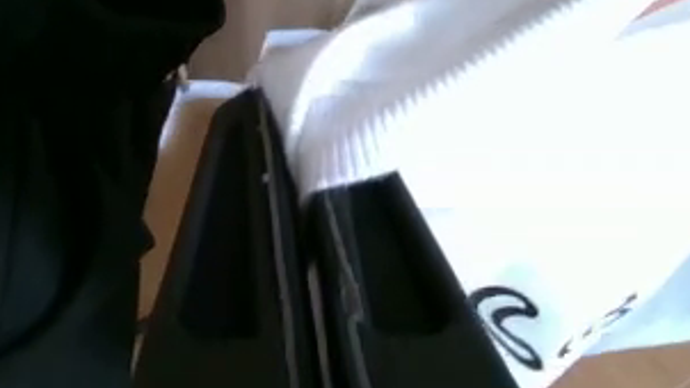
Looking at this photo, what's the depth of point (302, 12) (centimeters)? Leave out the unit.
118.5
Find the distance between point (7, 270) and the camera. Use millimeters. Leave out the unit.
239
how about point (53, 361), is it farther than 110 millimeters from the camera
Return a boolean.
true
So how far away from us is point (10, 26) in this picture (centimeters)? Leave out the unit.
21.1
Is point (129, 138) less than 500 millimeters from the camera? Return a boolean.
true
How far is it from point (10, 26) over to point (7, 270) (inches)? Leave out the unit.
3.3
